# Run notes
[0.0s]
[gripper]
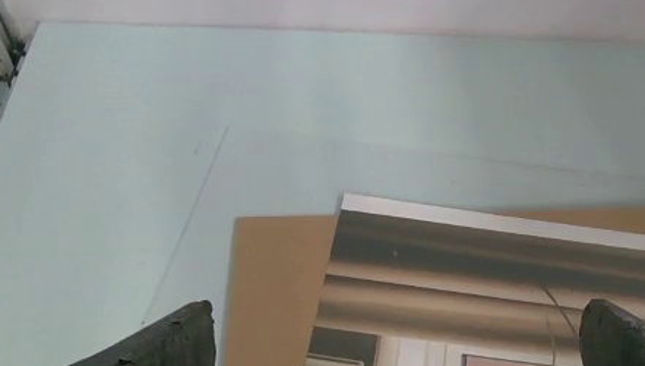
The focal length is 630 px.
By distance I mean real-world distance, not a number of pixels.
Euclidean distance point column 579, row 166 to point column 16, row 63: 547 millimeters.
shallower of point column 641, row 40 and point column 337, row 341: Point column 337, row 341.
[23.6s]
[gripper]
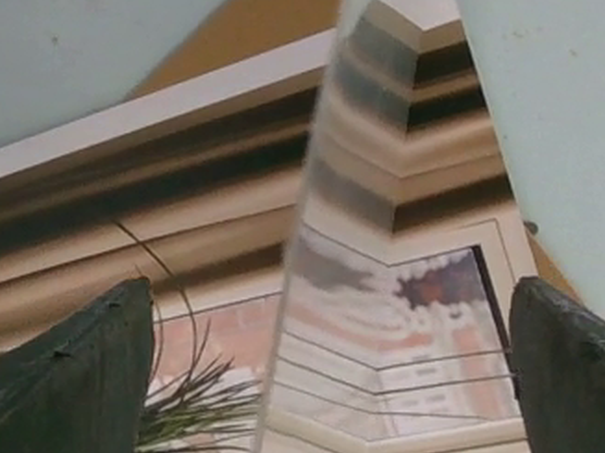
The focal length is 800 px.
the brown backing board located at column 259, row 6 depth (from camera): 423 millimeters.
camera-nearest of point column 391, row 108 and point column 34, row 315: Point column 391, row 108.
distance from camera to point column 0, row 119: 499 millimeters.
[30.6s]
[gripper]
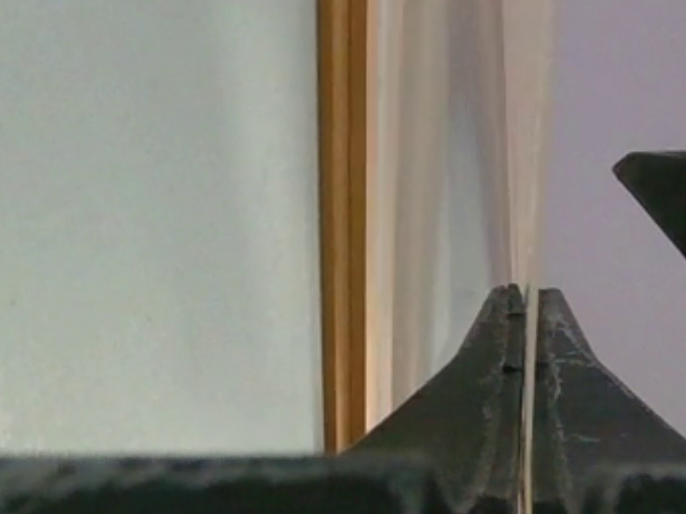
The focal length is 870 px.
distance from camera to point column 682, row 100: 601 millimeters.
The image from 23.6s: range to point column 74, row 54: 470 millimeters.
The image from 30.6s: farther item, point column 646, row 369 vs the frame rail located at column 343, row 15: Point column 646, row 369.
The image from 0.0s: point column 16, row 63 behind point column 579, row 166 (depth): 108 millimeters.
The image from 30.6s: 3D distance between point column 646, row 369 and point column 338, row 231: 439 millimeters.
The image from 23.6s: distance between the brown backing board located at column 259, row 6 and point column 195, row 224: 131 millimeters.
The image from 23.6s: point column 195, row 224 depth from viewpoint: 469 millimeters.
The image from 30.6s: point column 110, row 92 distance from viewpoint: 254 millimeters.
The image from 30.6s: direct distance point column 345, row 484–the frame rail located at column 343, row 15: 356 millimeters.
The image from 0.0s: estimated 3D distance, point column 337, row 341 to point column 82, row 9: 428 millimeters.
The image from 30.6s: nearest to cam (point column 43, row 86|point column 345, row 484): Point column 345, row 484.
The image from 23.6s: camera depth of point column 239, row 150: 448 millimeters.
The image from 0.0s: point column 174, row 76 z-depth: 619 millimeters.
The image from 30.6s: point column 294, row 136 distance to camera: 370 millimeters.
